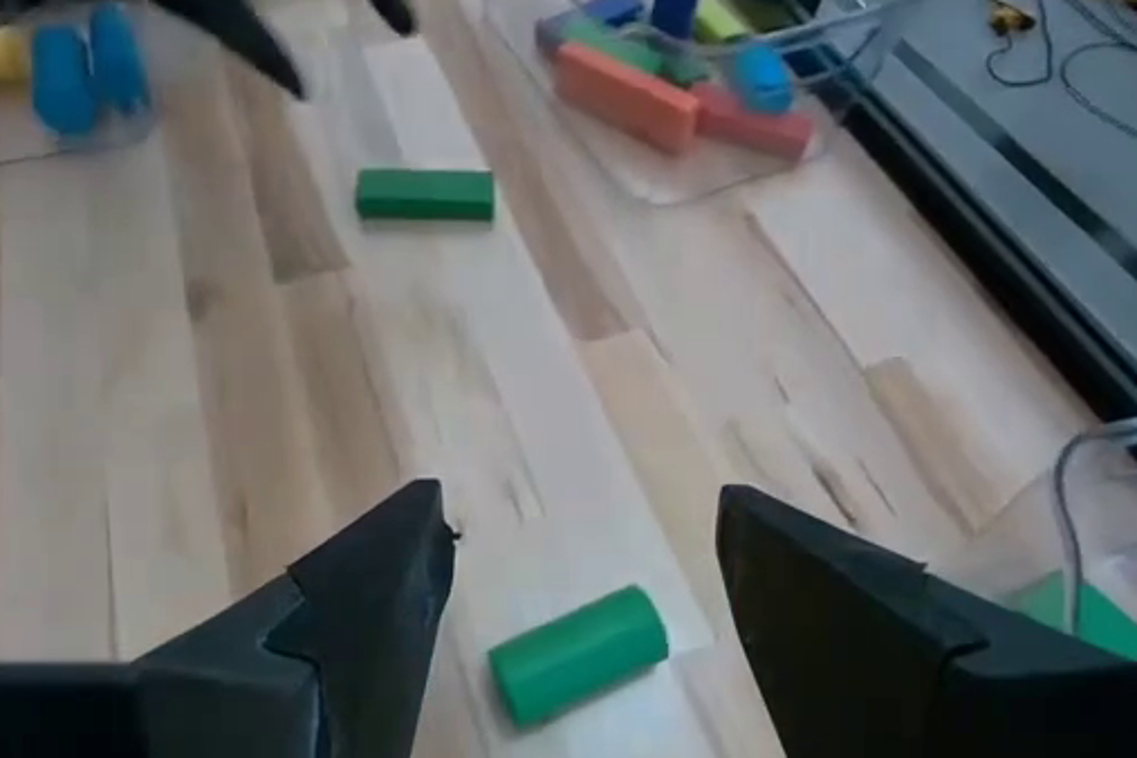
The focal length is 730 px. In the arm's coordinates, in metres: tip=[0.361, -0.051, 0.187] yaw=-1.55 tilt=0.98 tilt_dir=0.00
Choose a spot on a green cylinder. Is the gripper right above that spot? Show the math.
Green cylinder: at (575, 649)
Where the gripper would land: (534, 739)
Error right in the picture ~ 0.013 m
Error up in the picture ~ 0.025 m
Picture right, in the arm's axes = (cos(yaw), sin(yaw)) = (cos(-1.55), sin(-1.55)) = (0.021, -1.000)
Picture up, in the arm's axes = (-sin(yaw), cos(yaw)) = (1.000, 0.021)
Move = error right * picture right + error up * picture up = 0.013 * (0.021, -1.000) + 0.025 * (1.000, 0.021) = (0.025, -0.012) m
Target = tip + move = (0.361, -0.051) + (0.025, -0.012) = (0.386, -0.063) m
Length of the move = sqrt(0.025**2 + (-0.012)**2) = 0.028 m
Lined up (within 0.02 m)? 0.028 >= 0.02, so no
